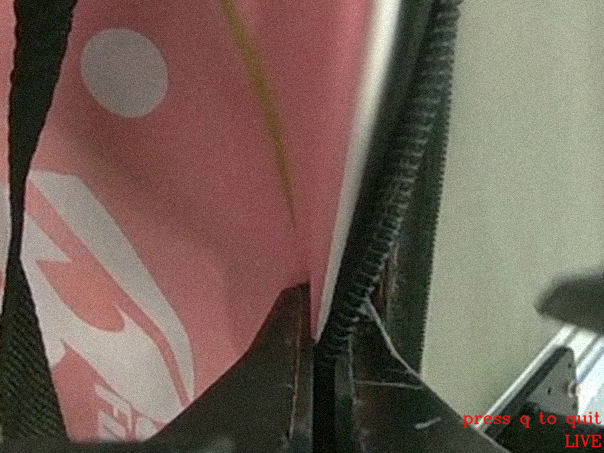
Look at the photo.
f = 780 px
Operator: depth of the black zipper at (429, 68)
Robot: 4.0 inches.
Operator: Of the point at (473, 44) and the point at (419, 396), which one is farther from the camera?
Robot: The point at (473, 44).
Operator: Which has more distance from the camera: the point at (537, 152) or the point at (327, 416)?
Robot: The point at (537, 152).
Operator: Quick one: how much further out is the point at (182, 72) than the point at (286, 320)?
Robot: 1.0 inches.
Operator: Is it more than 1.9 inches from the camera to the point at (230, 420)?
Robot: Yep.
